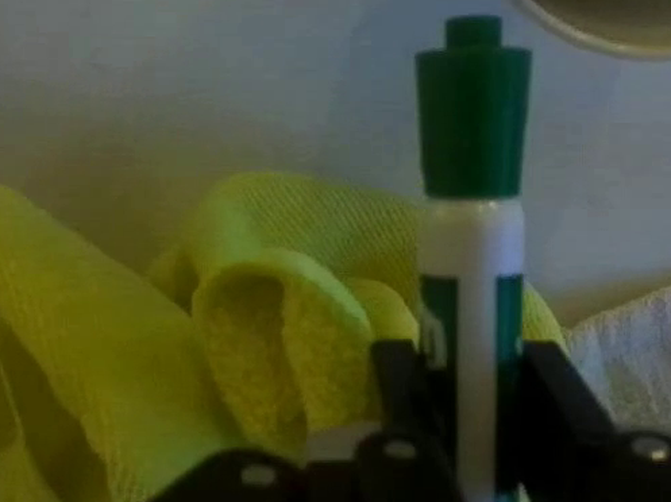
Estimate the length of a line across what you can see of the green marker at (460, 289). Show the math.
Real size ≈ 1.6 cm
Endpoints: (420, 289), (521, 291)
Size in pixels = √((521 − 420)² + (291 − 289)²) = 101 px
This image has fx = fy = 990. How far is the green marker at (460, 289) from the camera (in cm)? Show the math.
Depth = focal length × real size / size in pixels = 990 × 1.6 / 101 = 15.7 cm
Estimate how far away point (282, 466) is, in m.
0.122
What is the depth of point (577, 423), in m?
0.139
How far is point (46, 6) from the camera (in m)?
0.281
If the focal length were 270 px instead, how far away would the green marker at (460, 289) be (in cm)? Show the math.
Depth = focal length × real size / size in pixels = 270 × 1.6 / 101 = 4.3 cm
